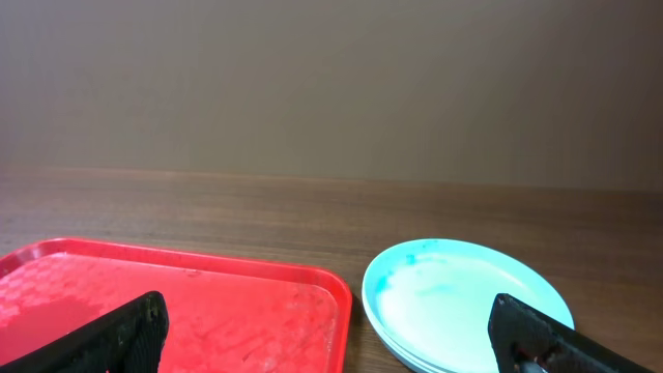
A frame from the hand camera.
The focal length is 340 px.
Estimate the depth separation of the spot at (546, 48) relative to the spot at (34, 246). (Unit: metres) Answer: 0.099
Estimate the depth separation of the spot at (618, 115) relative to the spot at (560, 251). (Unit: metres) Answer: 0.109
